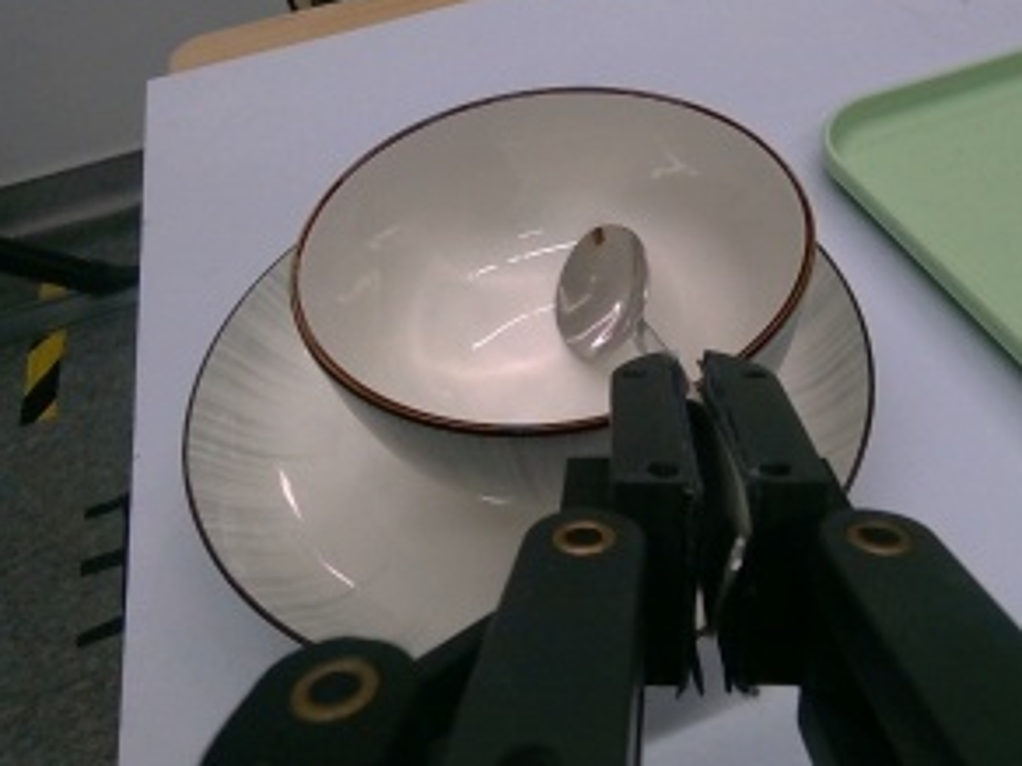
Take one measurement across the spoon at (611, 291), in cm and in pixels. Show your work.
True size ≈ 2.5 cm
Endpoints: (556, 304), (645, 284)
Size in pixels = √((645 − 556)² + (304 − 284)²) = 91 px
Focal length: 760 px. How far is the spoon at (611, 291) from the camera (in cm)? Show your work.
Distance from the camera = focal length × true size / size in pixels = 760 × 2.5 / 91 = 20.9 cm
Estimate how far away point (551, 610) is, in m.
0.062
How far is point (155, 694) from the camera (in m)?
0.182
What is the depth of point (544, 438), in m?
0.127
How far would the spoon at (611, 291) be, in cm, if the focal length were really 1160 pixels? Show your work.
Distance from the camera = focal length × true size / size in pixels = 1160 × 2.5 / 91 = 31.9 cm
